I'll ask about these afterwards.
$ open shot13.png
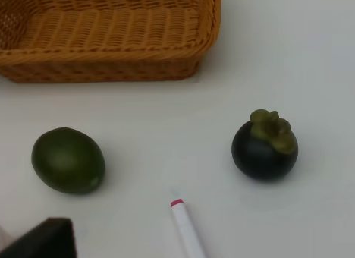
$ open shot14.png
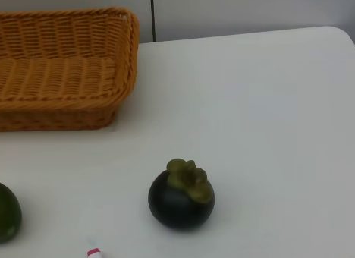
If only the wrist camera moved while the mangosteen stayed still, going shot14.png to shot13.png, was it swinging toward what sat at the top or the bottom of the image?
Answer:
the bottom
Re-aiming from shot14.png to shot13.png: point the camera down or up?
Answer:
down
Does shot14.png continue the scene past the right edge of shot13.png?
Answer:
yes
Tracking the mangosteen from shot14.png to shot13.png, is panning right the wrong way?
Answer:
no
